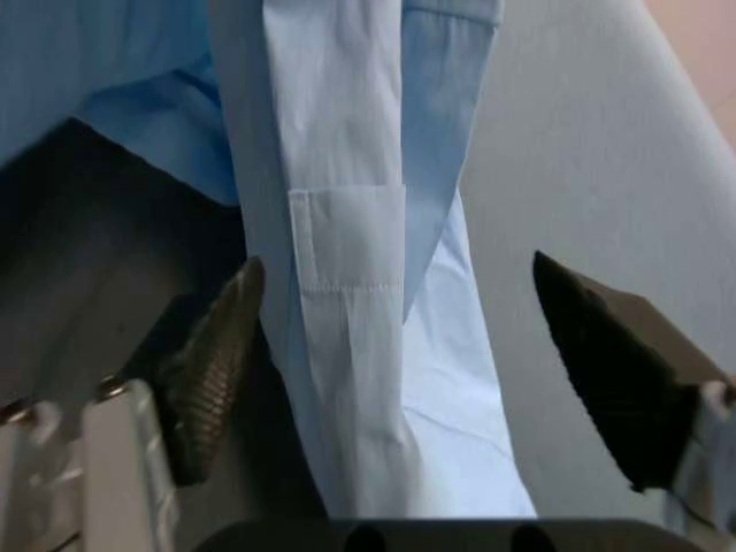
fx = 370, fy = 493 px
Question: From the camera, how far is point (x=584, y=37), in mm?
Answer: It's about 474 mm away.

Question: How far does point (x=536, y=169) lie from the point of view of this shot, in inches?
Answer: About 19.3 in.

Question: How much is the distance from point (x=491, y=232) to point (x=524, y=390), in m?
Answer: Straight line: 0.164 m.

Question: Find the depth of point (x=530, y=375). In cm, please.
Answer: It's 48.1 cm away.

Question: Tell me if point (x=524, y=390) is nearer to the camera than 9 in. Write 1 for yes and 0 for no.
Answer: 0

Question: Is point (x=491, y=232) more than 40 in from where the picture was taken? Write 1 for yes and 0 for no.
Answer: 0

